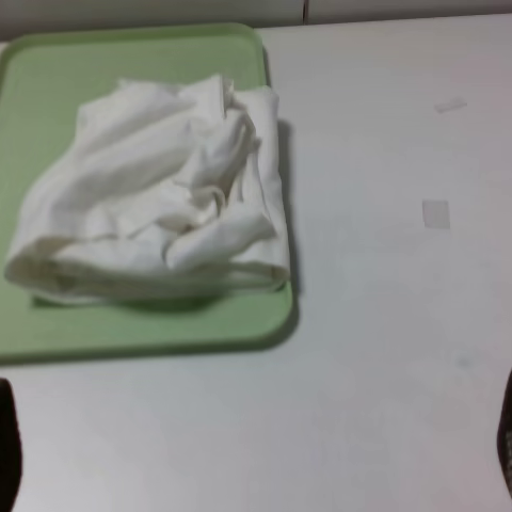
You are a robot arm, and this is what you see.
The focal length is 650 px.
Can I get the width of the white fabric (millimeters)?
The width across the white fabric works out to 188 mm.
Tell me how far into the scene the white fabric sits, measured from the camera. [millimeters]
Along the camera's viewing axis, the white fabric is 462 mm out.
